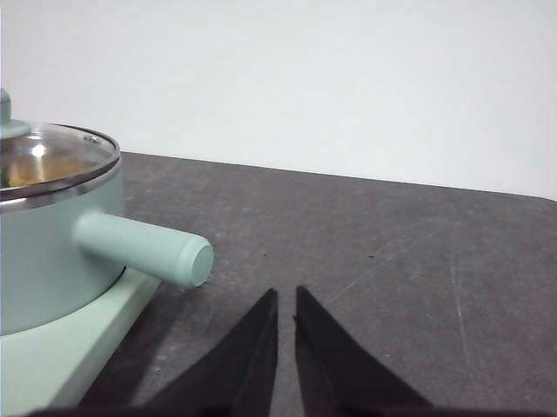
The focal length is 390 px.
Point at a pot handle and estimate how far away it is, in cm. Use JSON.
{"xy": [177, 256], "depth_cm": 21.7}
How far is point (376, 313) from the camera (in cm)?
37.6
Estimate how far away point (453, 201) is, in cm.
67.3
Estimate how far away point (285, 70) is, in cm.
68.8
